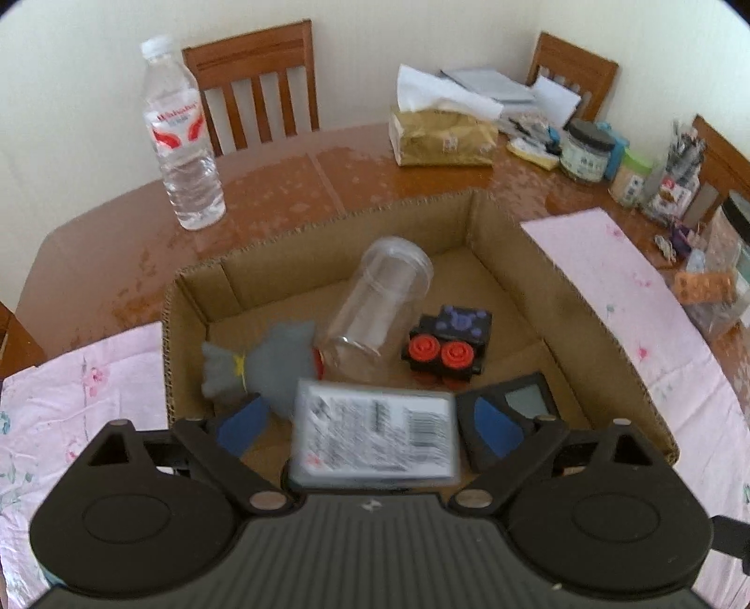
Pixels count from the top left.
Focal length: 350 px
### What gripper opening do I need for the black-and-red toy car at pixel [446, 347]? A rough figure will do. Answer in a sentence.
The black-and-red toy car at pixel [446, 347] measures 5 cm across.

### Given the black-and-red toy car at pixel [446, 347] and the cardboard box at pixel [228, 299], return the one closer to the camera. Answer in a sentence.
Of the black-and-red toy car at pixel [446, 347] and the cardboard box at pixel [228, 299], the one in front from the camera's view is the black-and-red toy car.

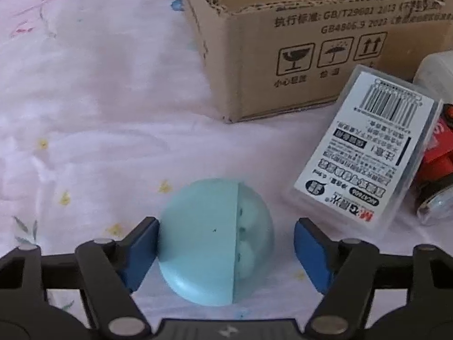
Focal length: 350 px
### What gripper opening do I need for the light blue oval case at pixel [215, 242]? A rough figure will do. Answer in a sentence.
The light blue oval case at pixel [215, 242] measures 5 cm across.

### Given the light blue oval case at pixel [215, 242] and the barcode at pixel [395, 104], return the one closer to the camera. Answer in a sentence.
Of the light blue oval case at pixel [215, 242] and the barcode at pixel [395, 104], the one in front from the camera's view is the light blue oval case.

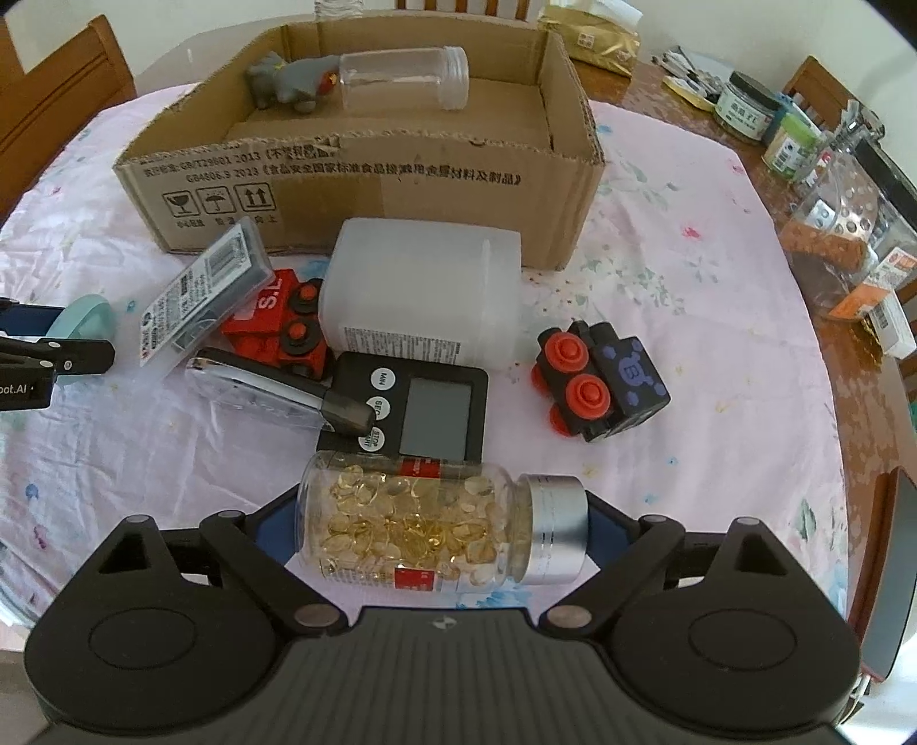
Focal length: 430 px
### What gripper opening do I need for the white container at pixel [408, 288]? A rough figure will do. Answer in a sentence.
The white container at pixel [408, 288] measures 8 cm across.

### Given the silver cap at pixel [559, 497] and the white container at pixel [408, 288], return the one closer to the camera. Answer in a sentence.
Of the silver cap at pixel [559, 497] and the white container at pixel [408, 288], the one in front from the camera's view is the silver cap.

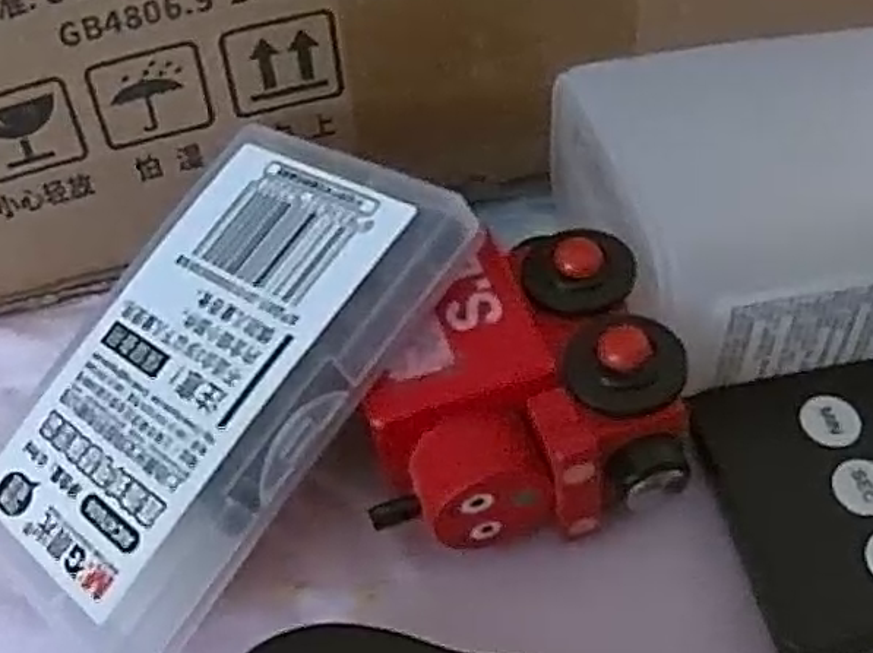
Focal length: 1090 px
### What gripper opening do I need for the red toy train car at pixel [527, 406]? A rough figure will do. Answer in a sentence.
The red toy train car at pixel [527, 406] measures 5 cm across.

